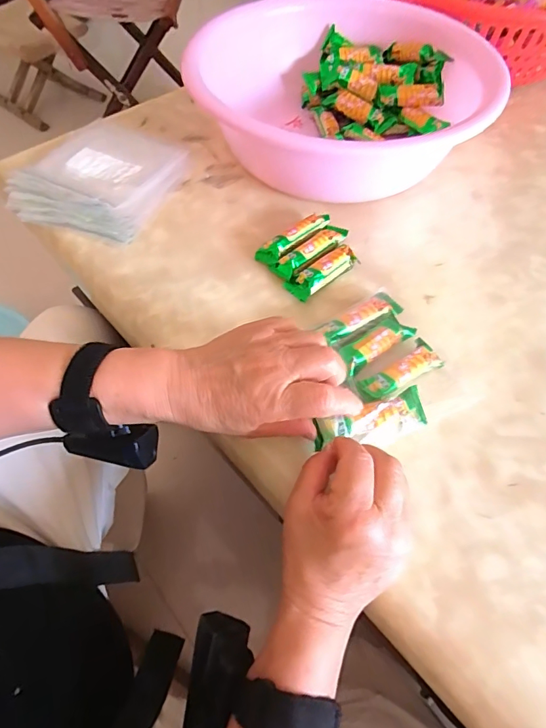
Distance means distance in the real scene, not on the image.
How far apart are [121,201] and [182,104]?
21.7cm

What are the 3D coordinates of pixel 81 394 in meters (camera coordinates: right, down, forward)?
(-0.130, 0.021, 0.298)

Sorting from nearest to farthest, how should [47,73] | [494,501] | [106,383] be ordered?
1. [106,383]
2. [494,501]
3. [47,73]

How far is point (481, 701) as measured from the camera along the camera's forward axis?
0.280 meters

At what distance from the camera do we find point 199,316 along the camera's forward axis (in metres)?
0.419

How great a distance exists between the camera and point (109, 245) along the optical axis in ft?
1.523

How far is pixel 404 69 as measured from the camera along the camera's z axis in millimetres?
552

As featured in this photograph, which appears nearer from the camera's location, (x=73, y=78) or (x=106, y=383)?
(x=106, y=383)

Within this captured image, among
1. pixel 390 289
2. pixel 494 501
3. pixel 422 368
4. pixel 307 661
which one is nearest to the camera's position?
pixel 307 661

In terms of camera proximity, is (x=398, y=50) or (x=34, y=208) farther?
(x=398, y=50)

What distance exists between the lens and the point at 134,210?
1.568 feet

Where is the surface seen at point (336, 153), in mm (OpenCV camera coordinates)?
(59, -195, 410)

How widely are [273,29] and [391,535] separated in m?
0.613

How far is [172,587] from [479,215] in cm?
74.0

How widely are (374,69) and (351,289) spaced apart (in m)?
0.320

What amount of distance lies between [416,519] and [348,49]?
0.582m

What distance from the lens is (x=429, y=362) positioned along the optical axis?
15.01 inches

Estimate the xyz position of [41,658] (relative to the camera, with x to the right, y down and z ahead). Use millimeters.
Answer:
(-134, 170, 256)

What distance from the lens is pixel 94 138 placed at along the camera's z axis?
21.61 inches

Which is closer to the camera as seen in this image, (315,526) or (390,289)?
(315,526)

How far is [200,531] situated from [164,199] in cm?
58.5

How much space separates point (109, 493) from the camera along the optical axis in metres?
0.528

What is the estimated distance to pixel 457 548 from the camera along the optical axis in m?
0.316
